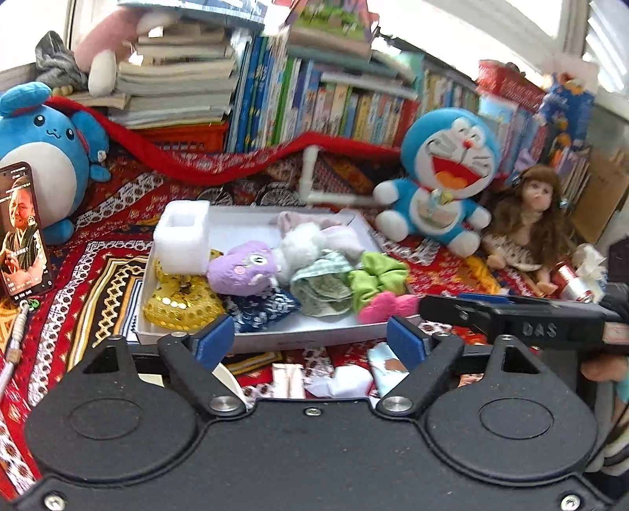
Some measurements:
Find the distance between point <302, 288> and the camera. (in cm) Looks like 31.2 centimeters.
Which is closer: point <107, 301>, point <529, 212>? That would be point <107, 301>.
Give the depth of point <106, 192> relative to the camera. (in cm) Roughly 40.1 centimeters.
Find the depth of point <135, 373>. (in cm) The camera is 6.5 centimeters from point <135, 373>.
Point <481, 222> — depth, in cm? Looks like 47.1 centimeters.
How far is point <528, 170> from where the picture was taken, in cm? About 46.9 centimeters from the camera.
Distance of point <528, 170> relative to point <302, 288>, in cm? About 52.1 centimeters.
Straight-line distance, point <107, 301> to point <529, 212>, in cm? About 71.4 centimeters, straight-line.
